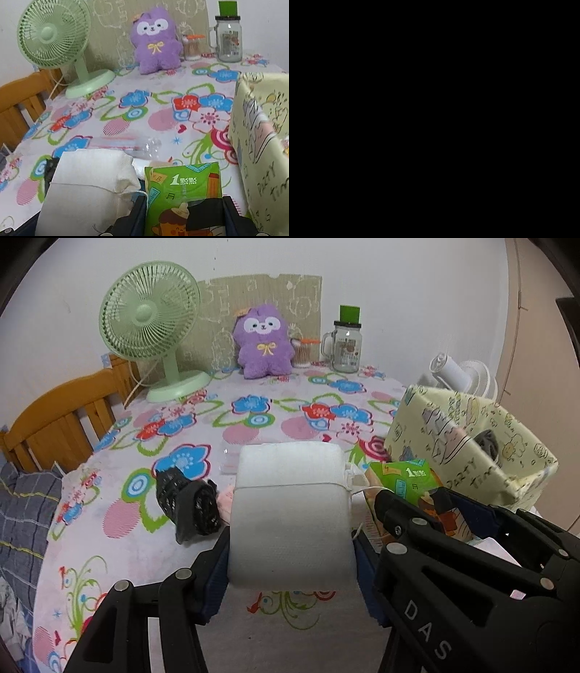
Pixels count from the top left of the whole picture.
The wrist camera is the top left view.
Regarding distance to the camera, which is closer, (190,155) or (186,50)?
(190,155)

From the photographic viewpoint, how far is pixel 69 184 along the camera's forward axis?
131 millimetres

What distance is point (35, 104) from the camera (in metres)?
0.73

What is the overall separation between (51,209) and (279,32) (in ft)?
2.62

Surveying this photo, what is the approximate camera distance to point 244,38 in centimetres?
57.7

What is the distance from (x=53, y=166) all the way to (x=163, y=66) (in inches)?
15.47

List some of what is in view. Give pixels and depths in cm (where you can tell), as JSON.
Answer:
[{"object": "yellow-green patterned box", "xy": [279, 173], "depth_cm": 8.1}, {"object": "glass jar", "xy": [229, 36]}, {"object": "green fan", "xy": [54, 32], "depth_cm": 40.1}, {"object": "pouch", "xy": [86, 198], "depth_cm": 11.9}, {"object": "green tissue pack", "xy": [183, 188], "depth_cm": 10.5}, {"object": "wooden chair", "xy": [0, 114]}]

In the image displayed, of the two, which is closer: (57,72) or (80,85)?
(80,85)

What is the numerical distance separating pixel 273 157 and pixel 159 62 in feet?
1.52

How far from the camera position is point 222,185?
18.3 centimetres

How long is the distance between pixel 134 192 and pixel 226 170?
12.6cm

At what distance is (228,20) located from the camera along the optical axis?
0.43m

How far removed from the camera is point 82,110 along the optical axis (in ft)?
1.47

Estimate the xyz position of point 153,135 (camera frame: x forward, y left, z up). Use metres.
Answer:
(0.290, -0.013, -0.026)

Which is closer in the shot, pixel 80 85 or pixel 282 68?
pixel 80 85

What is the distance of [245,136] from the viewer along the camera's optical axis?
14.3 cm

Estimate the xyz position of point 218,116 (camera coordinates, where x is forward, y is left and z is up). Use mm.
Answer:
(288, -117, 4)

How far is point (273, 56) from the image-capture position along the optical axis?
58.7 centimetres
